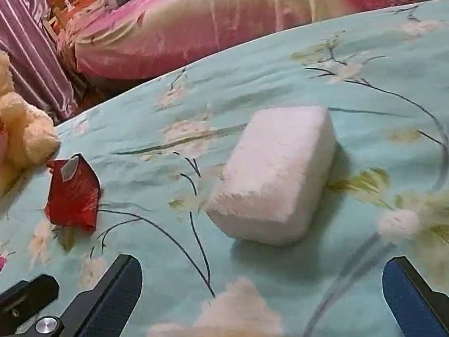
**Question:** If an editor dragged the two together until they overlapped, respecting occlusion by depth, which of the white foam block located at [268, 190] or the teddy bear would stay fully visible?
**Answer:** the white foam block

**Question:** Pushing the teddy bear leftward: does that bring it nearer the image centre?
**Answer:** no

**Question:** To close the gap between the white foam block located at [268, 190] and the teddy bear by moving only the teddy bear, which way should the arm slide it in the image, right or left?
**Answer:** right

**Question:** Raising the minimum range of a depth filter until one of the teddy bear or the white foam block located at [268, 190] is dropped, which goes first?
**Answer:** the white foam block

